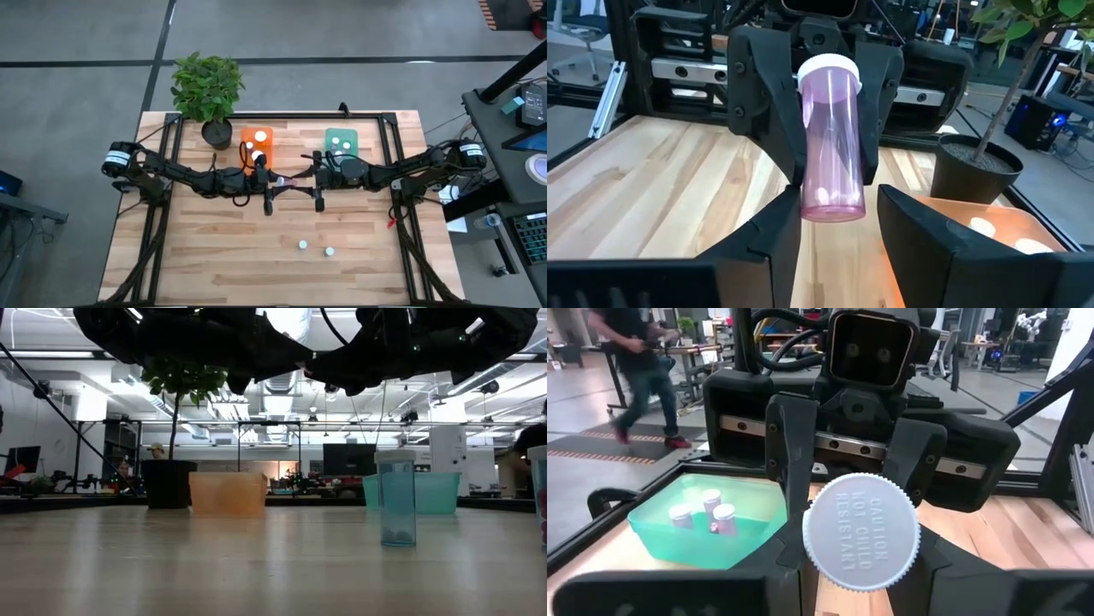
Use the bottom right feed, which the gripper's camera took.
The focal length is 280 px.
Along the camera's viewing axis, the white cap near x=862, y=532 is 2.4 inches out.
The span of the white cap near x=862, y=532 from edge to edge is 1.0 inches.
